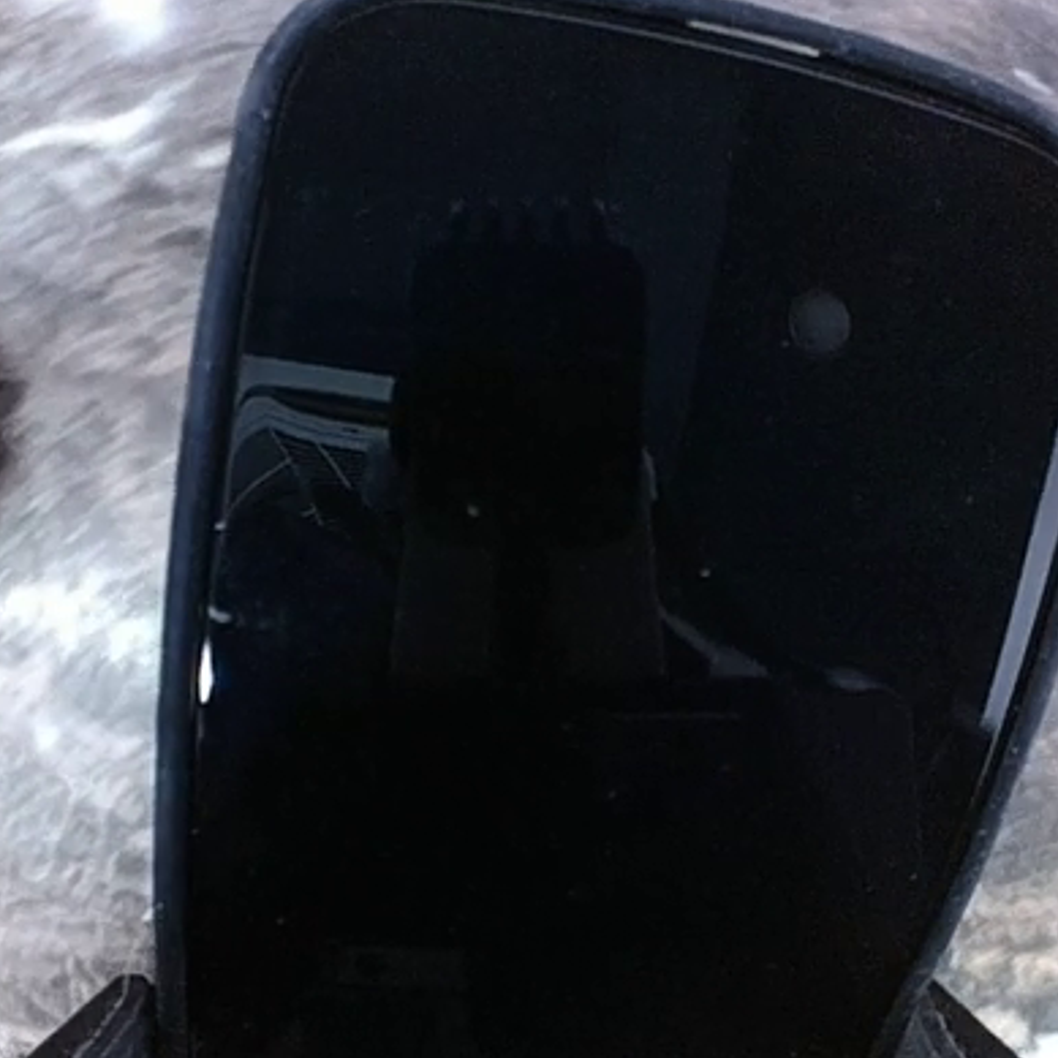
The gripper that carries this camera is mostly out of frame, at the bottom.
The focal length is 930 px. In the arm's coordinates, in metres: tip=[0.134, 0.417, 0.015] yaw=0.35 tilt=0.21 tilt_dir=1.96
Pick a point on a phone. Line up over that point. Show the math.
Phone: at (664, 338)
Where the gripper would land: (513, 1033)
Offset right in the picture: about 0.014 m
Offset up in the picture: about 0.073 m
Picture right, in the arm's axes = (cos(yaw), sin(yaw)) = (cos(0.35), sin(0.35)) = (0.939, 0.343)
Picture up, in the arm's axes = (-sin(yaw), cos(yaw)) = (-0.343, 0.939)
Move = offset right * picture right + offset up * picture up = 0.014 * (0.939, 0.343) + 0.073 * (-0.343, 0.939) = (-0.012, 0.073) m
New position = tip + move = (0.134, 0.417) + (-0.012, 0.073) = (0.122, 0.490) m
Length of the move = sqrt((-0.012)^2 + 0.073^2) = 0.074 m
Lined up before moving (within 0.02 m)? 0.074 >= 0.02, so no
